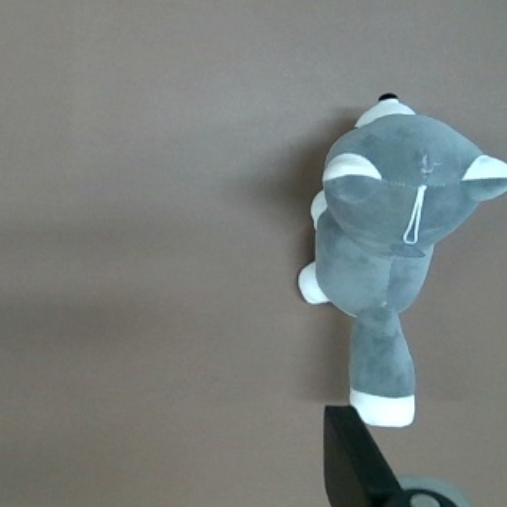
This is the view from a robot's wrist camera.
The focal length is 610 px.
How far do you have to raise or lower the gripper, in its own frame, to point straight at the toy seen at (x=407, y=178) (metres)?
0.040 metres up
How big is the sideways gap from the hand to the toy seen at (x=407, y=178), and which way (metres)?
0.172 metres right
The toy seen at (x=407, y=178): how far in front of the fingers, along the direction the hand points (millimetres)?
276 millimetres
